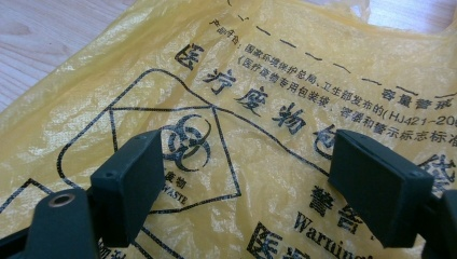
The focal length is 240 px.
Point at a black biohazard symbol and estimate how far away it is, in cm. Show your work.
Pixel: (185, 138)
Edge pixels: (167, 142), (207, 142)
Size in pixels = 207 − 167 = 40 px
True size ≈ 1.9 cm
Depth = focal length × true size / size in pixels = 240 × 1.9 / 40 = 11.4 cm
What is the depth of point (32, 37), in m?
0.15
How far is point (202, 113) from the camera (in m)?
0.12
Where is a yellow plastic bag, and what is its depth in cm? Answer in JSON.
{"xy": [255, 73], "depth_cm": 13.1}
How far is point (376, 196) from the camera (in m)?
0.07
